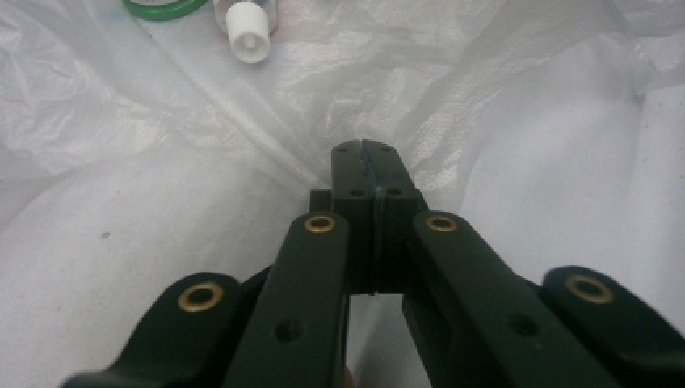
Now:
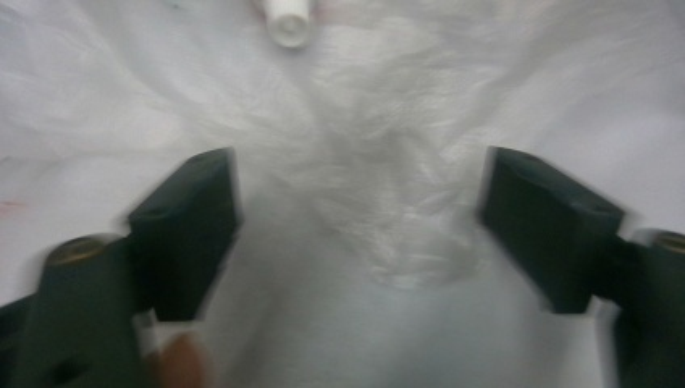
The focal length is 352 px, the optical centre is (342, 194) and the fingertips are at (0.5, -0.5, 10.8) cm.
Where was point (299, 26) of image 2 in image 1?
[259, 44]
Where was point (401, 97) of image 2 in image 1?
[355, 102]
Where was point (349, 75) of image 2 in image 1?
[310, 85]
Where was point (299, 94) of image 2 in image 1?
[264, 104]
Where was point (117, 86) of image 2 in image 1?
[102, 102]
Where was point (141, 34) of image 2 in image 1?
[120, 57]
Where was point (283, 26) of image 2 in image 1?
[244, 44]
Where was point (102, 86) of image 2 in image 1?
[87, 106]
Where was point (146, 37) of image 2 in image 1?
[125, 59]
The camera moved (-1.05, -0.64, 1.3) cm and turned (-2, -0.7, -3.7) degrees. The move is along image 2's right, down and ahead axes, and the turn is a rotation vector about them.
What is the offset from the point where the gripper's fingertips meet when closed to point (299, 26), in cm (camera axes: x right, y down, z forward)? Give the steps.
Match in image 1: (259, 44)
Lens distortion: small
Corrected for the turn = (259, 44) rotated by (2, 0.7, 3.7) degrees = (273, 25)
Shift in x = 273 - 299 = -26 px
Pixels from centre = 273 - 342 = -69 px
Depth = (focal length · move right - pixels from centre · move ahead) / shift = (352 · (-1.05) - (-69) · 1.3) / (-26) = (-369.6 - (-89.7)) / (-26) = -279.9 / (-26) = 10.8 cm
Right of the camera = (x - centre x) · depth / focal length = (299 - 342) · 10.8 / 352 = -1.3 cm
Down from the camera = (y - centre y) · depth / focal length = (26 - 194) · 10.8 / 352 = -5.2 cm
Offset = (right, down, depth) - fingertips = (-1.3, -5.2, 10.8) - (0.5, -0.5, 10.8) = (-1.8, -4.7, 0.0) cm
Between the fingers? no
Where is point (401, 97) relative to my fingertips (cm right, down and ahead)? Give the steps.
Match in image 1: (355, 102)
Lens distortion: small
Corrected for the turn = (355, 102) rotated by (2, 0.7, 3.7) degrees = (366, 90)
Shift in x = 366 - 401 = -35 px
Pixels from centre = 366 - 342 = 24 px
Depth = (focal length · move right - pixels from centre · move ahead) / shift = (352 · (-1.05) - 24 · 1.3) / (-35) = (-369.6 - 31.2) / (-35) = -400.8 / (-35) = 11.5 cm
Right of the camera = (x - centre x) · depth / focal length = (401 - 342) · 11.5 / 352 = 1.9 cm
Down from the camera = (y - centre y) · depth / focal length = (97 - 194) · 11.5 / 352 = -3.2 cm
Offset = (right, down, depth) - fingertips = (1.9, -3.2, 11.5) - (0.5, -0.5, 10.8) = (1.4, -2.7, 0.7) cm
Between the fingers? no
